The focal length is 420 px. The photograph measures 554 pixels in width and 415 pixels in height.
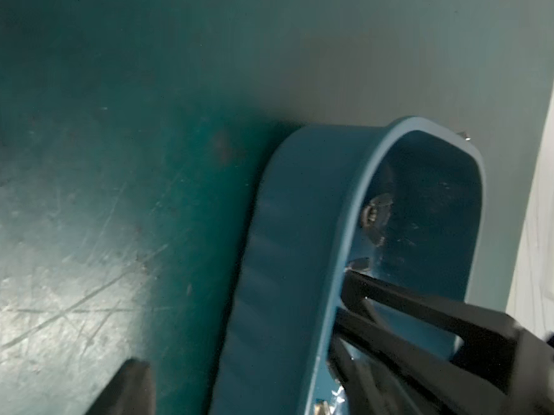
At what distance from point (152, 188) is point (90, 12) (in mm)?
65

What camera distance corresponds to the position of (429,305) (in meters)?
0.23

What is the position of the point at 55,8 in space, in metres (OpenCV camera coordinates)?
(-0.070, -0.059, 0.122)

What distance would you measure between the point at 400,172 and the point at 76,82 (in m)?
0.22

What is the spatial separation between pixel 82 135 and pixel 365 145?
0.11 meters

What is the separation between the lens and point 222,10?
16.7 centimetres

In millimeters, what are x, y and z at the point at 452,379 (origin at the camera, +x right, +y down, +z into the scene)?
(75, 68, 195)

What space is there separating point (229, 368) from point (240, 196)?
7.4 cm

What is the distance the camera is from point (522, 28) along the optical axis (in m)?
0.47

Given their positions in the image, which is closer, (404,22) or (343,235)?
(343,235)

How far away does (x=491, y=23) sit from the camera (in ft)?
1.29

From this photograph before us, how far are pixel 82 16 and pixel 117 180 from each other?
5.5cm

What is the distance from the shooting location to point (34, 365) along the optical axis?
148mm

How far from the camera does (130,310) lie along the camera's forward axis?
6.76 inches

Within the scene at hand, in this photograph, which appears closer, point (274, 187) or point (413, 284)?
point (274, 187)

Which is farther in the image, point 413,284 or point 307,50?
point 413,284

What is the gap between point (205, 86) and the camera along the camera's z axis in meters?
0.17

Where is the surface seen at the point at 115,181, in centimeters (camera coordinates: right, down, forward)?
(-6.0, -1.0, 15.2)

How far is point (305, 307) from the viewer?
168 mm

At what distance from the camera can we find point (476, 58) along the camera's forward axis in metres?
0.39

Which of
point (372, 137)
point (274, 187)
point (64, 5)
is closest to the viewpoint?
point (64, 5)

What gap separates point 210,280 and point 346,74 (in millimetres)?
134

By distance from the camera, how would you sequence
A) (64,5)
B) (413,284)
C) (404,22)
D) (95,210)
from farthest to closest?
(413,284) → (404,22) → (95,210) → (64,5)
